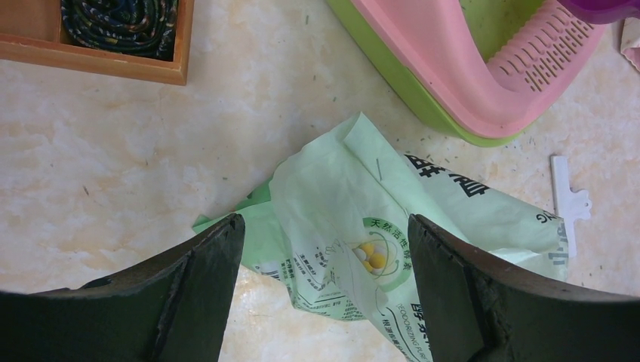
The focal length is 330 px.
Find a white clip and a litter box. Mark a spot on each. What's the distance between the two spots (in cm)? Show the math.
White clip: at (572, 201), depth ≈ 46.2 cm
Litter box: at (478, 59), depth ≈ 27.9 cm
Difference across the image ≈ 25.9 cm
Depth difference = 46.2 - 27.9 = 18.3 cm
Straight-line distance = √(difference across the image² + depth difference²) = √(25.9² + 18.3²) = 31.7 cm
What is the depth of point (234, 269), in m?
0.135
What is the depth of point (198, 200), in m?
0.323
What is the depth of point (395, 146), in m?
0.388
